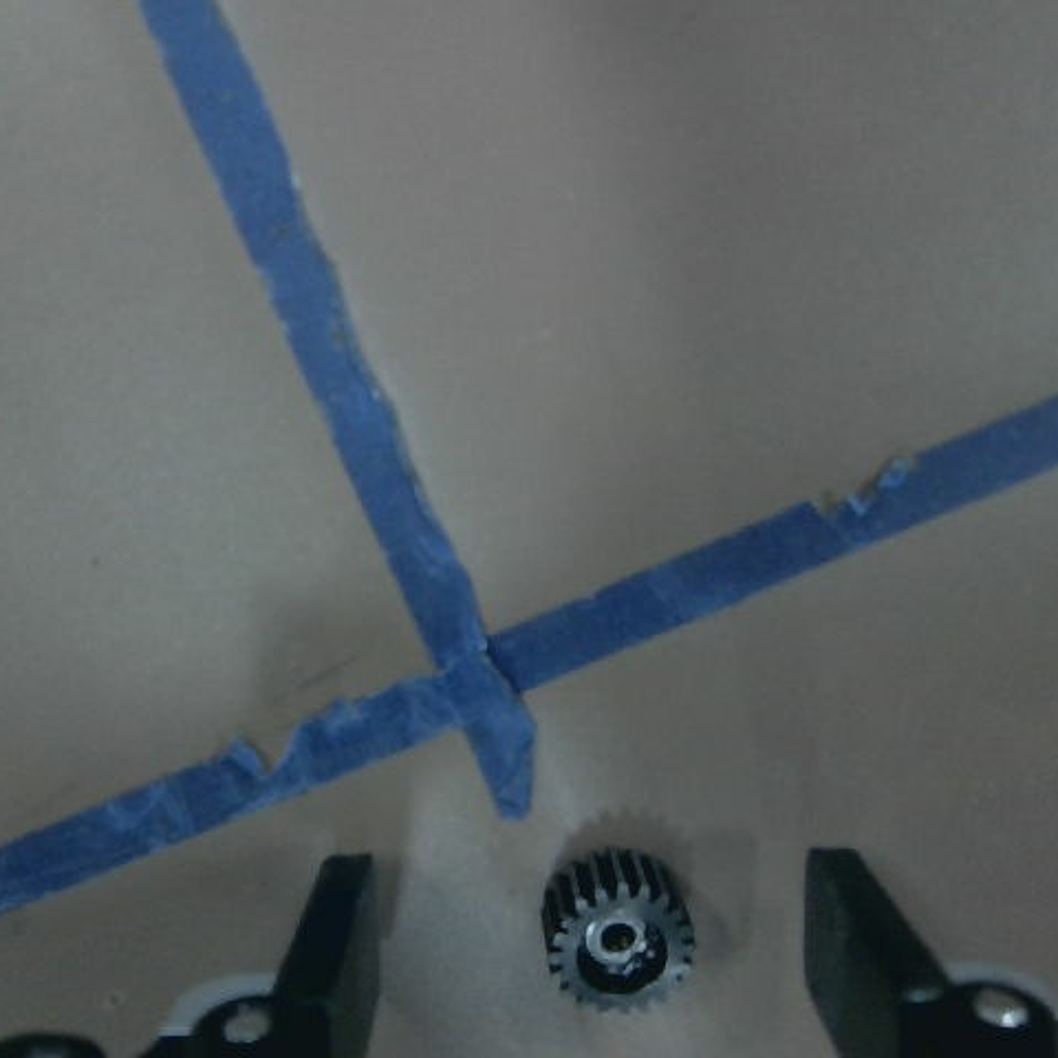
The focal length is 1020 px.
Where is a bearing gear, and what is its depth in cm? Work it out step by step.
Location: (618, 926)
Edge pixels: (583, 861), (647, 1003)
Size in the image = √((647 - 583)² + (1003 - 861)²) = 156 px
Physical size ≈ 2.3 cm
Depth = focal length × physical size / size in the image = 1020 × 2.3 / 156 = 15.0 cm
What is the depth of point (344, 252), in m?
0.138
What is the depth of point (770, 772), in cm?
15.6
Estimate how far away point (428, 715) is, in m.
0.151
